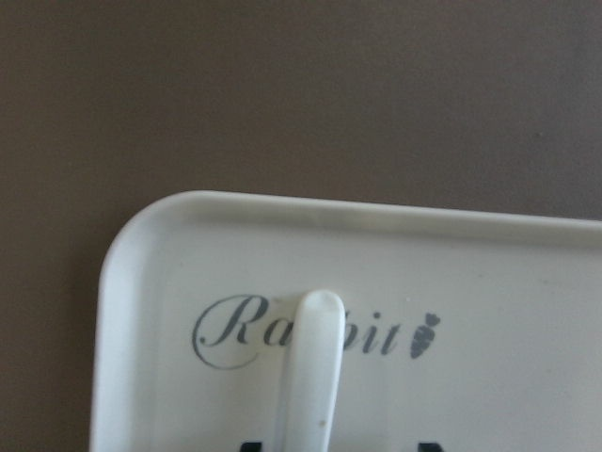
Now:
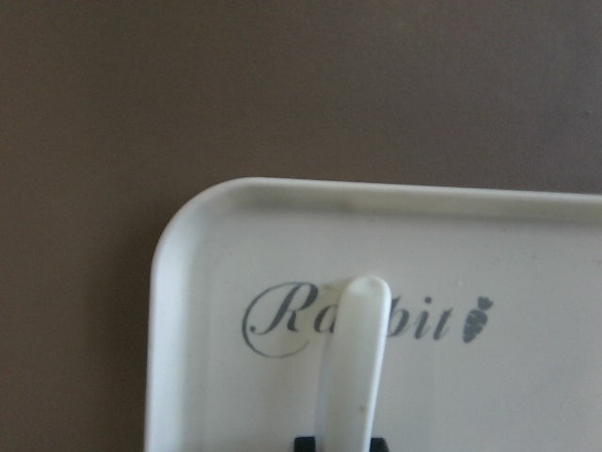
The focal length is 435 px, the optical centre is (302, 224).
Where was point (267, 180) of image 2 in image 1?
[218, 193]
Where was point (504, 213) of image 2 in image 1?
[452, 232]
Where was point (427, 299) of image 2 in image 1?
[376, 315]
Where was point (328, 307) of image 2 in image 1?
[278, 320]
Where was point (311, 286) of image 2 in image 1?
[262, 299]
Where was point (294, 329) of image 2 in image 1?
[244, 341]
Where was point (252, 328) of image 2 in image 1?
[202, 339]
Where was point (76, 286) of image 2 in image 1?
[28, 293]
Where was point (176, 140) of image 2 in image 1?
[132, 151]
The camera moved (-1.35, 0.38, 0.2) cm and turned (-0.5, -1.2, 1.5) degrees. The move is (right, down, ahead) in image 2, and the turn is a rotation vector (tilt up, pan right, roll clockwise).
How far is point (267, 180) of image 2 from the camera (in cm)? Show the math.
Same point in image 1: (218, 193)
Lens distortion: small
Corrected for the turn = (218, 193) rotated by (0.5, 1.2, -1.5) degrees = (227, 191)
Shift in x = 227 - 267 = -40 px
Pixels from centre = 227 - 302 = -75 px
Depth = (focal length × move right - pixels from centre × move ahead) / shift = (435 × (-1.35) - (-75) × 0.2) / (-40) = (-587.25 - (-15)) / (-40) = -572.25 / (-40) = 14.3 cm
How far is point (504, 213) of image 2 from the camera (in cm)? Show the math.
Same point in image 1: (452, 232)
Lens distortion: small
Corrected for the turn = (452, 232) rotated by (0.5, 1.2, -1.5) degrees = (462, 224)
Shift in x = 462 - 504 = -42 px
Pixels from centre = 462 - 302 = 160 px
Depth = (focal length × move right - pixels from centre × move ahead) / shift = (435 × (-1.35) - 160 × 0.2) / (-42) = (-587.25 - 32) / (-42) = -619.25 / (-42) = 14.7 cm
